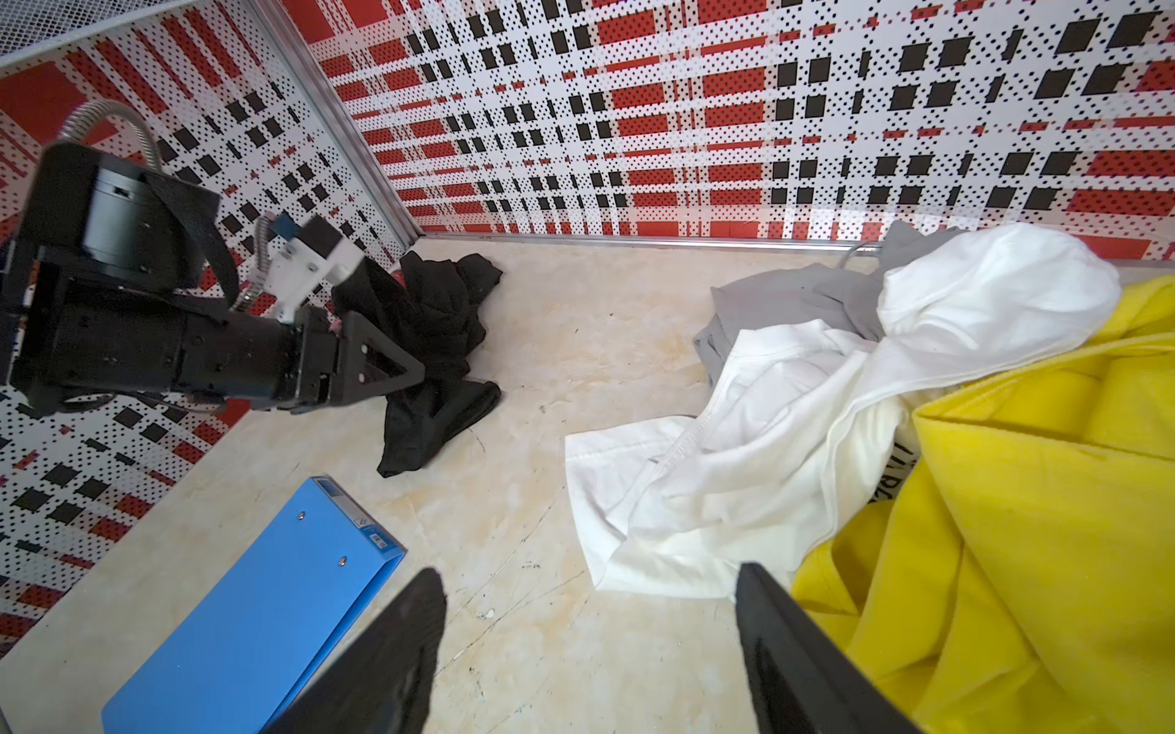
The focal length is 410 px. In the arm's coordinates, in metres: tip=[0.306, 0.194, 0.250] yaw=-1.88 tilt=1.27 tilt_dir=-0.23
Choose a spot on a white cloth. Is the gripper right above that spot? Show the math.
White cloth: at (732, 484)
Going straight down, the gripper lands at: (683, 728)
Gap right in the image ≈ 0.053 m
Gap up in the image ≈ 0.091 m
Image right, in the arm's axes = (cos(yaw), sin(yaw)) = (cos(-1.88), sin(-1.88)) = (-0.304, -0.953)
Image up, in the arm's axes = (-sin(yaw), cos(yaw)) = (0.953, -0.304)
Move = gap right × image right + gap up × image up = 0.053 × (-0.304, -0.953) + 0.091 × (0.953, -0.304) = (0.071, -0.078) m
Target = tip + move = (0.306, 0.194) + (0.071, -0.078) = (0.377, 0.116) m
Length of the move = √(0.071² + (-0.078)²) = 0.105 m
Lined up (within 0.02 m)? 0.105 ≥ 0.02, so no
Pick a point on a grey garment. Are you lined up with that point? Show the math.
Grey garment: at (782, 298)
Going straight down, the gripper lands at: (683, 728)
Gap right in the image ≈ 0.155 m
Gap up in the image ≈ 0.312 m
Image right, in the arm's axes = (cos(yaw), sin(yaw)) = (cos(-1.88), sin(-1.88)) = (-0.304, -0.953)
Image up, in the arm's axes = (-sin(yaw), cos(yaw)) = (0.953, -0.304)
Move = gap right × image right + gap up × image up = 0.155 × (-0.304, -0.953) + 0.312 × (0.953, -0.304) = (0.250, -0.243) m
Target = tip + move = (0.306, 0.194) + (0.250, -0.243) = (0.556, -0.049) m
Length of the move = √(0.250² + (-0.243)²) = 0.349 m
Lined up (within 0.02 m)? 0.349 ≥ 0.02, so no
